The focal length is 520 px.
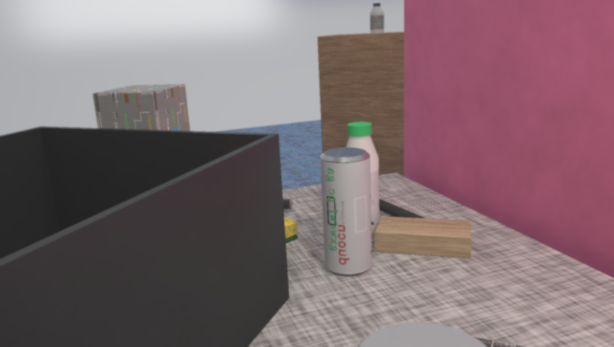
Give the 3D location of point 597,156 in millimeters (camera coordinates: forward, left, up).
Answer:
(563, -313, 18)

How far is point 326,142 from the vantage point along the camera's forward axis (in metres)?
2.13

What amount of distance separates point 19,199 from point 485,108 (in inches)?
23.43

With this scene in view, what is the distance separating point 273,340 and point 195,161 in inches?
7.43

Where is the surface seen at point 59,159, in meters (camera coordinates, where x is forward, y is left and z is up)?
(0.591, 0.280, 0.016)

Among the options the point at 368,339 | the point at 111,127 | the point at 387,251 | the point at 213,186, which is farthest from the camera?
the point at 387,251

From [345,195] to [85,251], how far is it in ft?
1.01

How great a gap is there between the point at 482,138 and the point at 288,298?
1.263ft

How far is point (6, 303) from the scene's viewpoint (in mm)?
233

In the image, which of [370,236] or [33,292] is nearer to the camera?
[33,292]

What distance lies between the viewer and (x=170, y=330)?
347 mm

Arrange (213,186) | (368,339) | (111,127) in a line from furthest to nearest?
(111,127), (213,186), (368,339)

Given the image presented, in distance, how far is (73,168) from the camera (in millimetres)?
586

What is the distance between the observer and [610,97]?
1.766ft

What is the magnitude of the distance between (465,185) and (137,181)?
485mm

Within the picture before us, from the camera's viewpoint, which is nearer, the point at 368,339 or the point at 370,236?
the point at 368,339

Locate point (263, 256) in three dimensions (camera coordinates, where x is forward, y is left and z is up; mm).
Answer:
(471, 39, -75)

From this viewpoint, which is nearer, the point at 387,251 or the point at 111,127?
the point at 111,127

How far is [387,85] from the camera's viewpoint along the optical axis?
1.97m

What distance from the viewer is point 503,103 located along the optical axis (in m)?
0.69

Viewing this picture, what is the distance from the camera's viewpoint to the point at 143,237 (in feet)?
1.04

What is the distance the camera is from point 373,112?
202.3 centimetres

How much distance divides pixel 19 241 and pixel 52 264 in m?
0.37
